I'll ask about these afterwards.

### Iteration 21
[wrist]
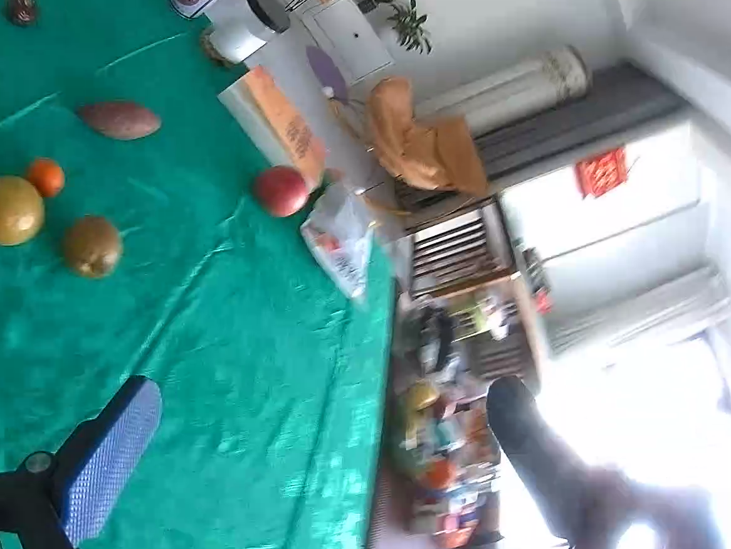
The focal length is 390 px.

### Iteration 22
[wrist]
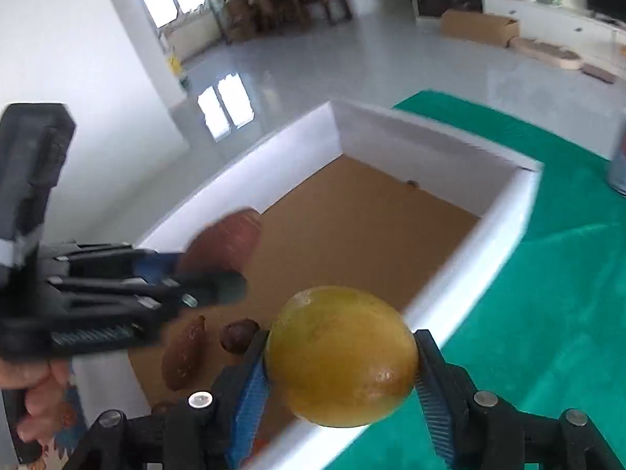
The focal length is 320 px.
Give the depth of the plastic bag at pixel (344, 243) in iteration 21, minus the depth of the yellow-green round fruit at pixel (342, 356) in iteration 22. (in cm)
49.9 cm.
